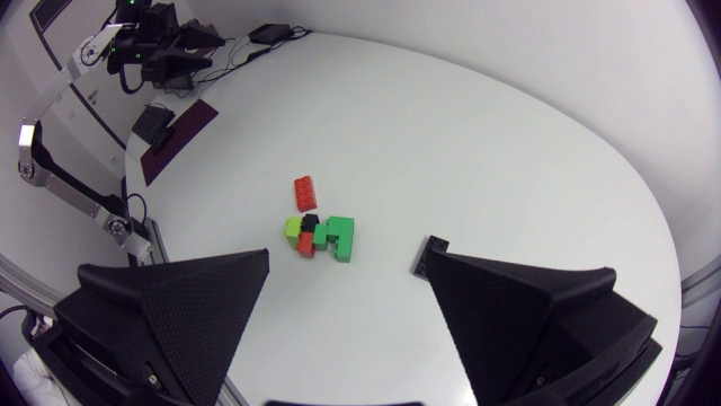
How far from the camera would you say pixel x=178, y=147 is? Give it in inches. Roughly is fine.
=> 28in
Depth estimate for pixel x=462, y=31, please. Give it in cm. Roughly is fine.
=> 53cm
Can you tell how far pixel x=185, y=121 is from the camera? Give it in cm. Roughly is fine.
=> 79cm
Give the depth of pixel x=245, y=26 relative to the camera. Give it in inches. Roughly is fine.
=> 52in
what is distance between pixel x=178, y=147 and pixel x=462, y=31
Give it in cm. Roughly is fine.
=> 92cm
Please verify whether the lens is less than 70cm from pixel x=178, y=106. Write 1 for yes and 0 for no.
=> 0
